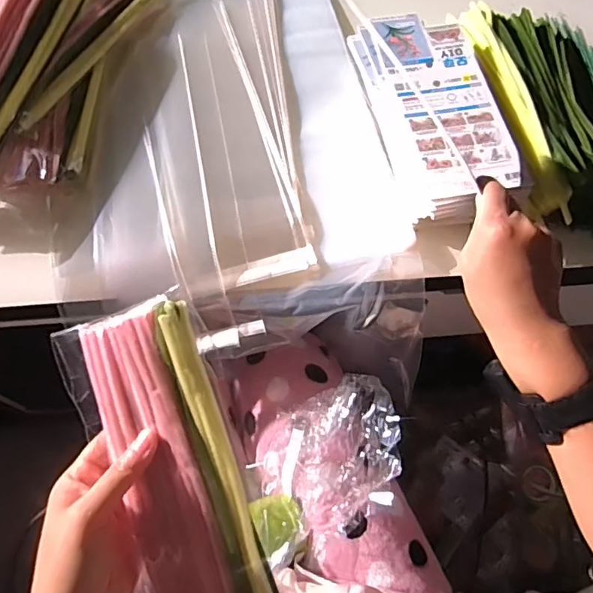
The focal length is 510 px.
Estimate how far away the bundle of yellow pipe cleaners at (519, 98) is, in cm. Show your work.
Edges: (475, 2), (551, 213)
True size ≈ 26.5 cm
Size in pixels = √((551 − 475)² + (213 − 2)²) = 224 px
Distance from the camera = focal length × true size ÷ size in pixels = 510 × 26.5 ÷ 224 = 60.3 cm
